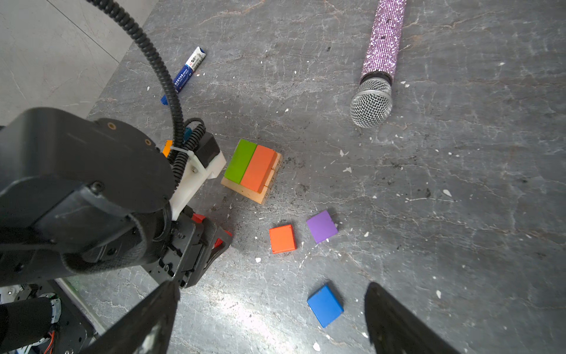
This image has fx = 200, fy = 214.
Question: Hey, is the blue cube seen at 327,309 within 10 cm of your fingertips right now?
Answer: Nope

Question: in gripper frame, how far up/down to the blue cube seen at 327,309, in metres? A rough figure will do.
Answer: It's 0.14 m down in the gripper's frame.

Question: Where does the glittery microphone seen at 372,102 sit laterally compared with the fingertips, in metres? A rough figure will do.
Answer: Probably 0.12 m right.

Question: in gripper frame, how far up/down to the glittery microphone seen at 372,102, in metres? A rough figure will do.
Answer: It's 0.06 m up.

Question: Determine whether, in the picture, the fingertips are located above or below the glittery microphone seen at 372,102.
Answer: The fingertips appear below the glittery microphone seen at 372,102 in the picture.

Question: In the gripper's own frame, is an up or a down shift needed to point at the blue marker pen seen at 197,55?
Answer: It's up.

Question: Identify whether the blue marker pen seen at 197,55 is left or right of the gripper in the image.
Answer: Left.

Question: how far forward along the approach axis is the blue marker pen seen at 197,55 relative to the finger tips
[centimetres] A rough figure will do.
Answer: 40 cm along the approach axis.

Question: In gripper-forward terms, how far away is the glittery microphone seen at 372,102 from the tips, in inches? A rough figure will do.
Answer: Roughly 7 in ahead of the tips.

